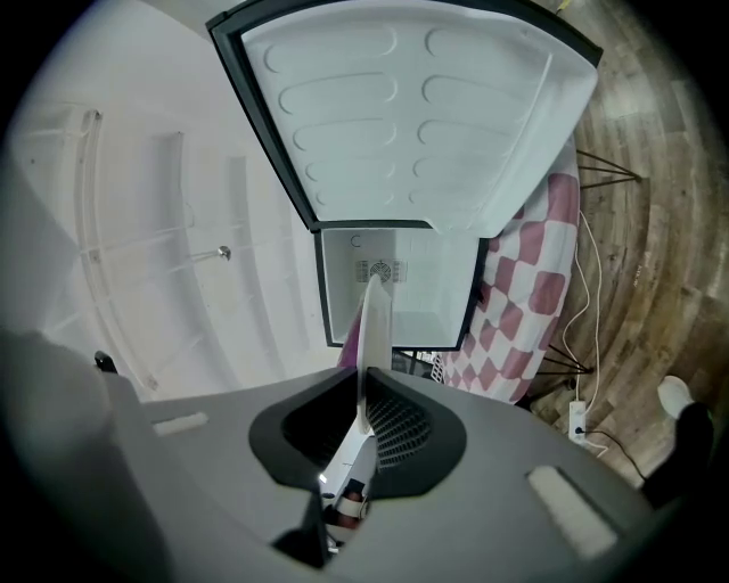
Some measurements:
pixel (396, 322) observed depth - 67 cm.
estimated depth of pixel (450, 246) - 58 cm.
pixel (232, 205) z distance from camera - 246 cm.
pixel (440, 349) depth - 55 cm.
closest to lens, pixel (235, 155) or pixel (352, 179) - Pixel (352, 179).
